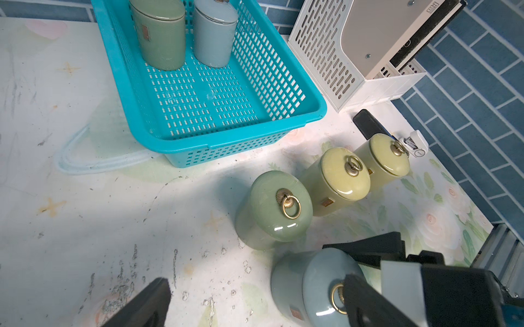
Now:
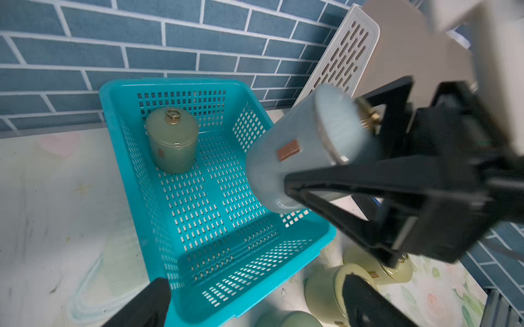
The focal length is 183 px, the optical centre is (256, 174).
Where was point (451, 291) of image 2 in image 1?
[453, 216]
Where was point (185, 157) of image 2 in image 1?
[172, 45]
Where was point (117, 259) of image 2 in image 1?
[103, 129]
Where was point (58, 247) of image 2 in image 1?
[46, 111]
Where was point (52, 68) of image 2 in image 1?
out of view
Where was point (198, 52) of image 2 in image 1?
out of view
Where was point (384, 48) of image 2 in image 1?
out of view
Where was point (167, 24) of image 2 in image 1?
out of view
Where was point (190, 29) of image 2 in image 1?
out of view
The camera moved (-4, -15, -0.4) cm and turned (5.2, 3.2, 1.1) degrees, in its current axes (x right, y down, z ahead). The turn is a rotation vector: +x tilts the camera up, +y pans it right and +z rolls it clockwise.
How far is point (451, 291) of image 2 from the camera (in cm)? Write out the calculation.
Match in image 1: (453, 216)
Lens distortion: small, but non-square pixels can throw off triangulation
Estimated depth ≈ 46.7 cm
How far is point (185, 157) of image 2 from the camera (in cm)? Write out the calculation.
Match in image 1: (172, 45)
Lens distortion: small, but non-square pixels can throw off triangulation
Estimated depth ≈ 33.2 cm
